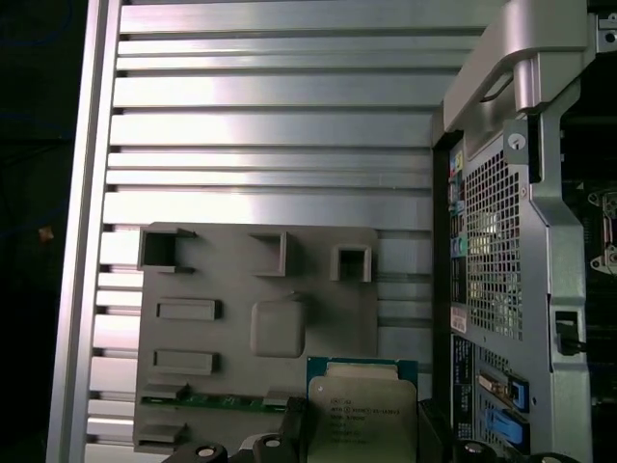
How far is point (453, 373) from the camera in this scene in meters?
0.316

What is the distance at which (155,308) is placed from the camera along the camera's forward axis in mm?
349

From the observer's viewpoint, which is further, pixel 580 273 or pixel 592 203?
pixel 592 203

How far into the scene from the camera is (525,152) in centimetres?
19.7

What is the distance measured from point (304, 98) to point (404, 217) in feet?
0.486

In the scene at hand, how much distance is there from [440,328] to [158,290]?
25.4 centimetres

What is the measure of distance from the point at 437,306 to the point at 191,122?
28.7 centimetres

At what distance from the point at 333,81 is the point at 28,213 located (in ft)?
4.225

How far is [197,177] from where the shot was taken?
368 mm

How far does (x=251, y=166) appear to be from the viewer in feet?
1.197

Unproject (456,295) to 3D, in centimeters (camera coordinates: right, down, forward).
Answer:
(12.0, 4.8, 30.8)

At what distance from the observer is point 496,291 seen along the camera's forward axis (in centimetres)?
23.3

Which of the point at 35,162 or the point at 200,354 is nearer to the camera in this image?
the point at 200,354

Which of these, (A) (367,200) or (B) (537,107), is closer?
(B) (537,107)

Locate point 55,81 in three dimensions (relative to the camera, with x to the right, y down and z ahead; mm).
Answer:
(-857, -523, 1276)

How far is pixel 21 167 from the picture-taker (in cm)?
125.5

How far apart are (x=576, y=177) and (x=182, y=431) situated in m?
0.407

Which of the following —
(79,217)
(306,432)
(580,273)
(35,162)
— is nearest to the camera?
(306,432)

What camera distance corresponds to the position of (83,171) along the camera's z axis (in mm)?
376

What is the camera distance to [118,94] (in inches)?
15.06

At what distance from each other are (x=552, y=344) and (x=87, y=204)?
0.397 metres

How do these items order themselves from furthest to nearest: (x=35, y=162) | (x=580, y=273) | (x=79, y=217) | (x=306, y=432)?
(x=35, y=162), (x=79, y=217), (x=580, y=273), (x=306, y=432)

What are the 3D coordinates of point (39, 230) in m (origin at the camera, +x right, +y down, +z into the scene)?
(-0.880, -0.020, 1.231)
